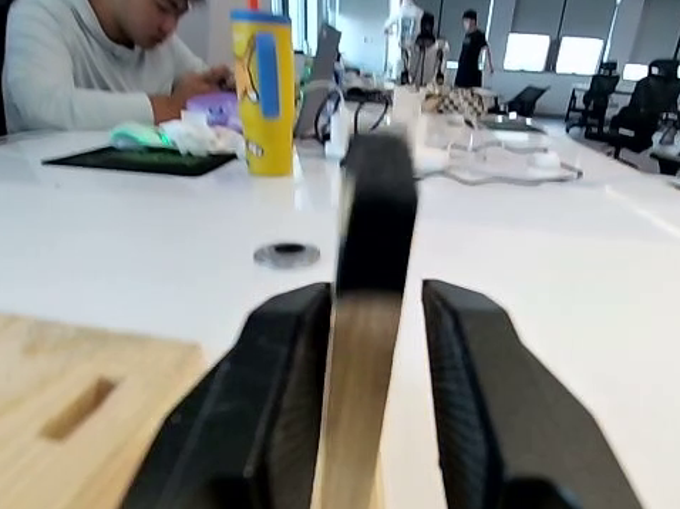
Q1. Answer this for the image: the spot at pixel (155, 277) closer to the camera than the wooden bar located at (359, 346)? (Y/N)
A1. N.

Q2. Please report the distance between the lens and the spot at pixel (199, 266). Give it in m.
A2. 0.362 m.

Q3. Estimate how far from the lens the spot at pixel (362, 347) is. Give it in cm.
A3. 8.1 cm.

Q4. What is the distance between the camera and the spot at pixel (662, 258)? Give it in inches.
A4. 16.4 in.

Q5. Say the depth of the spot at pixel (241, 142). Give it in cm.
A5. 82.3 cm.

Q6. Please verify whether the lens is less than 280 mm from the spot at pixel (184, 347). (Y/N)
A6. Y.

